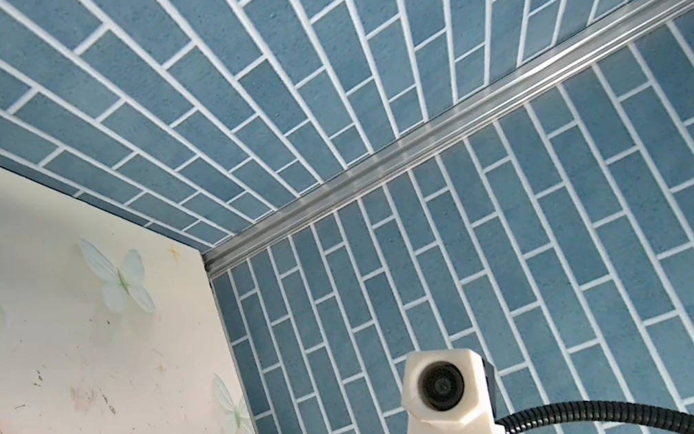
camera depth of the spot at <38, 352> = 34 cm
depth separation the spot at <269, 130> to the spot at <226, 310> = 23 cm
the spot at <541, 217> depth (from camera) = 69 cm
